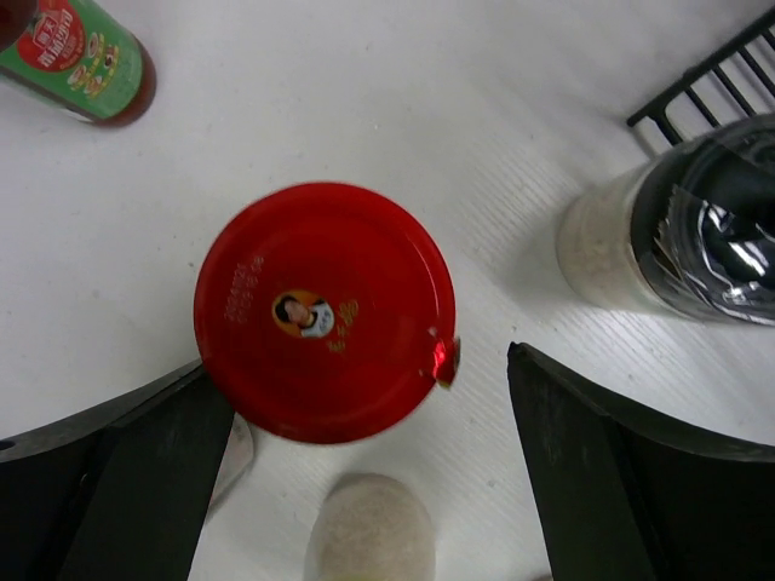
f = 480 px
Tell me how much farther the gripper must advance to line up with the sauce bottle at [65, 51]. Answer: Something like 5 in.
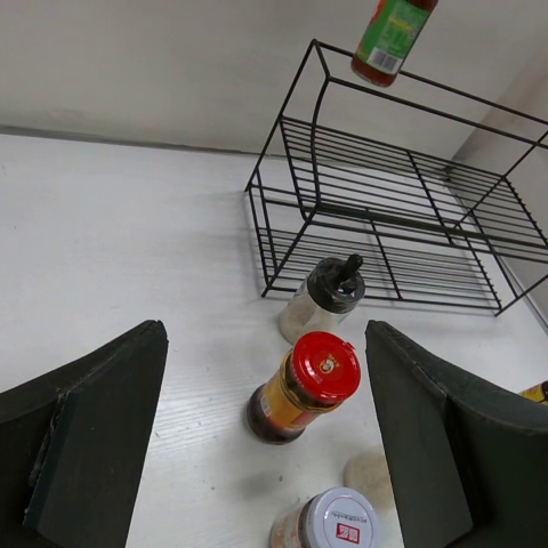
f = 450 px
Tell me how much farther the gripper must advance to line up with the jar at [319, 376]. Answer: Something like 4 in.
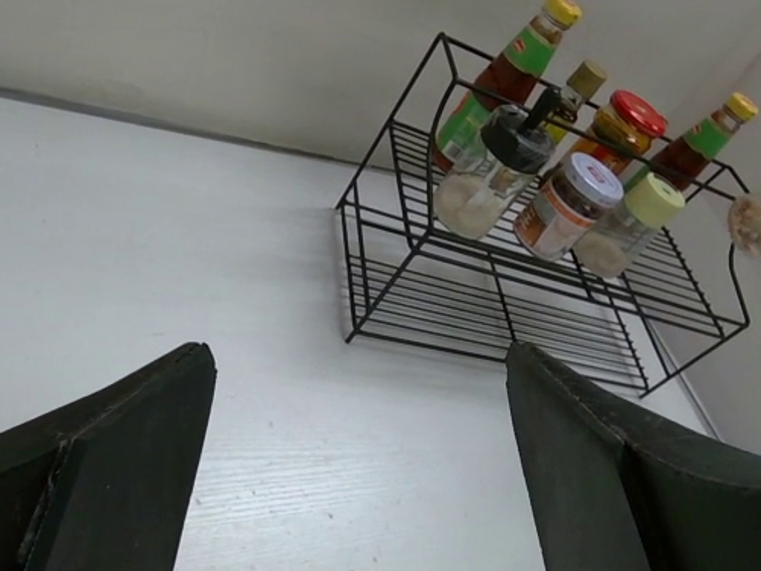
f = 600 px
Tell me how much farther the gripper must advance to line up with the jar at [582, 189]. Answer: Something like 13 in.
